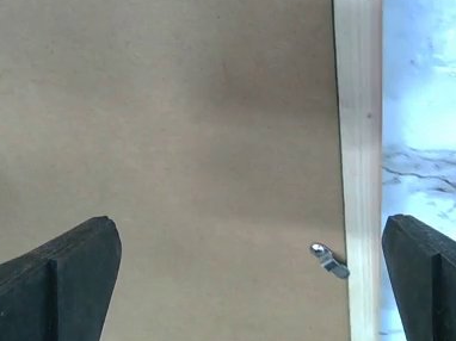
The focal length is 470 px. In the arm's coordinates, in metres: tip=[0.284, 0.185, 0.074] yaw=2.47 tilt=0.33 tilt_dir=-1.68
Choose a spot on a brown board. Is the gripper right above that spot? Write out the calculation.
Brown board: at (109, 47)
Going straight down, the gripper lands at: (278, 141)
Error right in the image: about -0.066 m
Error up in the image: about 0.037 m
Image right, in the arm's axes = (cos(yaw), sin(yaw)) = (cos(2.47), sin(2.47)) = (-0.783, 0.622)
Image up, in the arm's axes = (-sin(yaw), cos(yaw)) = (-0.622, -0.783)
Move = error right * image right + error up * image up = -0.066 * (-0.783, 0.622) + 0.037 * (-0.622, -0.783) = (0.029, -0.070) m
Target = tip + move = (0.284, 0.185) + (0.029, -0.070) = (0.313, 0.115) m
Length of the move = sqrt(0.029^2 + (-0.070)^2) = 0.076 m
Lined up (within 0.02 m)? 0.076 >= 0.02, so no
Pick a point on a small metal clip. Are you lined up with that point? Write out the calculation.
Small metal clip: at (319, 249)
Going straight down, the gripper lands at: (278, 141)
Error right in the image: about 0.020 m
Error up in the image: about -0.057 m
Image right, in the arm's axes = (cos(yaw), sin(yaw)) = (cos(2.47), sin(2.47)) = (-0.783, 0.622)
Image up, in the arm's axes = (-sin(yaw), cos(yaw)) = (-0.622, -0.783)
Move = error right * image right + error up * image up = 0.020 * (-0.783, 0.622) + (-0.057) * (-0.622, -0.783) = (0.020, 0.057) m
Target = tip + move = (0.284, 0.185) + (0.020, 0.057) = (0.304, 0.242) m
Length of the move = sqrt(0.020^2 + 0.057^2) = 0.060 m
Lined up (within 0.02 m)? 0.060 >= 0.02, so no
